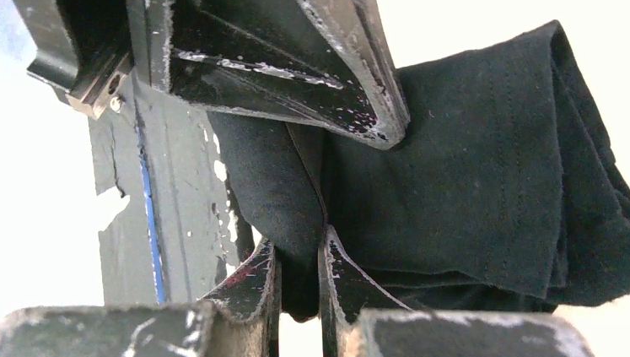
Looking through the camera, the black underwear at 480,164 is about 11.7 cm away.
Looking through the camera, the spot at pixel 263,159 is about 12.6 cm away.
Looking through the camera, the spot at pixel 115,234 is about 23.7 cm away.
Looking through the camera, the spot at pixel 379,82 is about 10.5 cm away.
Looking through the camera, the spot at pixel 358,247 is about 13.8 cm away.
Looking through the camera, the spot at pixel 605,155 is about 11.8 cm away.
The depth of the spot at pixel 52,164 is 28.1 cm.
The photo places the spot at pixel 209,240 at a depth of 20.4 cm.
